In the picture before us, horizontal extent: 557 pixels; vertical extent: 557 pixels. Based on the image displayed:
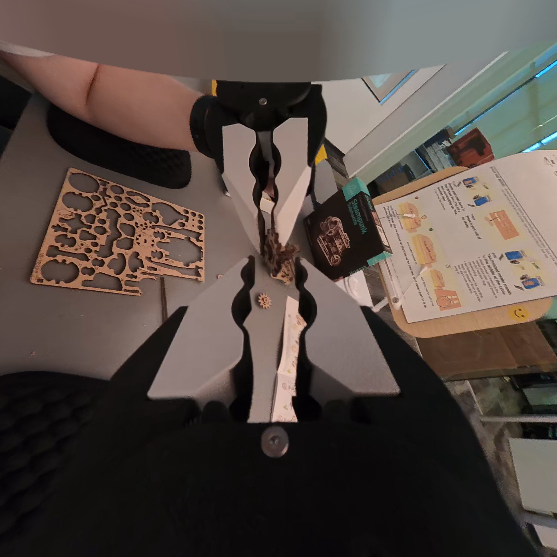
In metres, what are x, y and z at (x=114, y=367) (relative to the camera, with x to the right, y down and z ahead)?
(-0.179, 0.098, 0.255)

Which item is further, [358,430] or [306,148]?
[306,148]

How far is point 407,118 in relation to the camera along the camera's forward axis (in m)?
2.911

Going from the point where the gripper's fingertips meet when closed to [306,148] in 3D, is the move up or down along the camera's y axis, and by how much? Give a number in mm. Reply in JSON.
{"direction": "up", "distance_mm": 77}

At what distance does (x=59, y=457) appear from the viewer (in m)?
0.194

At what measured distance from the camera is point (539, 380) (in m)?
4.738

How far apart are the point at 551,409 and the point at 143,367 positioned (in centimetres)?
752.6

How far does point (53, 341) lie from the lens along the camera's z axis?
23.3cm

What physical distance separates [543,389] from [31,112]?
763.2 cm

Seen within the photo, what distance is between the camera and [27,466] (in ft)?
0.597

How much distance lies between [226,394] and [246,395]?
0.299 metres

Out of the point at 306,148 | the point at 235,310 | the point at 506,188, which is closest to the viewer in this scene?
the point at 235,310

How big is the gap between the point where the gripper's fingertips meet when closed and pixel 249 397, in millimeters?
263

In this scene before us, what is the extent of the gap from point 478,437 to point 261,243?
3890mm

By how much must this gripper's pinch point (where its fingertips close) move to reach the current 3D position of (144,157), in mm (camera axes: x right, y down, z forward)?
(-207, -175, 211)

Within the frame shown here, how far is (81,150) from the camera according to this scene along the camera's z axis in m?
0.311

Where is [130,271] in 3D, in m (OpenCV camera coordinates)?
(-0.190, -0.009, 0.299)

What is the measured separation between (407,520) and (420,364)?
1.60 inches

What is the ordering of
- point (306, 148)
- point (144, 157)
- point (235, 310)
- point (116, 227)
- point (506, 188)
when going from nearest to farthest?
point (235, 310) < point (306, 148) < point (116, 227) < point (144, 157) < point (506, 188)

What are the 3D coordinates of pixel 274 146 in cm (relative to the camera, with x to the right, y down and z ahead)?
(-0.3, -9.3, 16.5)

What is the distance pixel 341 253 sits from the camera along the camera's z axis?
522mm

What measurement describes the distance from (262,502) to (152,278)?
325mm

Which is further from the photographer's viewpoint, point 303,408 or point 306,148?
point 303,408

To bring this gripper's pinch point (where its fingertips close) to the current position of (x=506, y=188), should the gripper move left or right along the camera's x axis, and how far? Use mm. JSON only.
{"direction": "right", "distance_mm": 438}

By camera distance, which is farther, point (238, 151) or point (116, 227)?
point (116, 227)

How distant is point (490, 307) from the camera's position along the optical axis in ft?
1.331

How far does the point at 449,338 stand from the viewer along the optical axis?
2.374 metres
